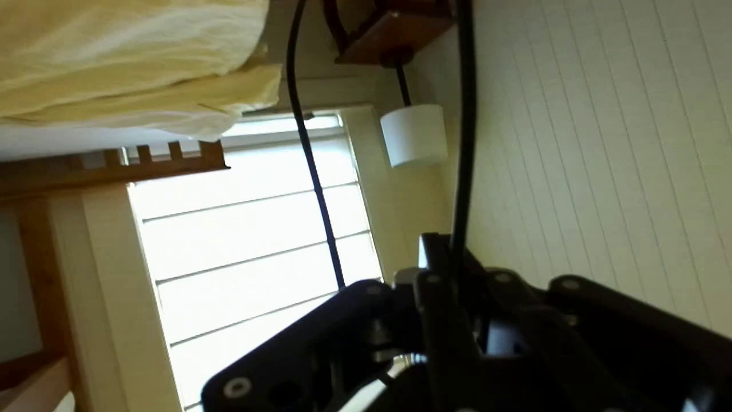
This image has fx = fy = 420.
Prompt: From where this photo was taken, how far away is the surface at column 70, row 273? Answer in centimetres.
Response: 150.1 centimetres

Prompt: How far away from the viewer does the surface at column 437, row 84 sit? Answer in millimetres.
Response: 1916 millimetres

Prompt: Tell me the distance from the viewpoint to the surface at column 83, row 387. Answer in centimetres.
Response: 150.9 centimetres

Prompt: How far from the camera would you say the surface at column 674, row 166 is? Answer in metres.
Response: 1.112 metres

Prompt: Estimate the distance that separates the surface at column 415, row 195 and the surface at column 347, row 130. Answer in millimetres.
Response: 505 millimetres

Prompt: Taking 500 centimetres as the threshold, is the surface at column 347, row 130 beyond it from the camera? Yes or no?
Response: No

